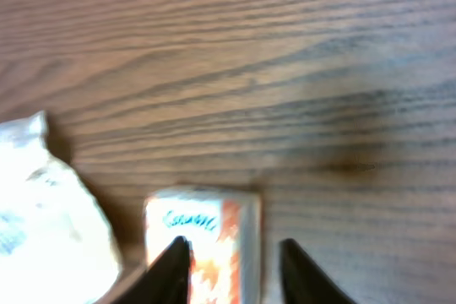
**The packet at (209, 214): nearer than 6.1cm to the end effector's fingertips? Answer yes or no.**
yes

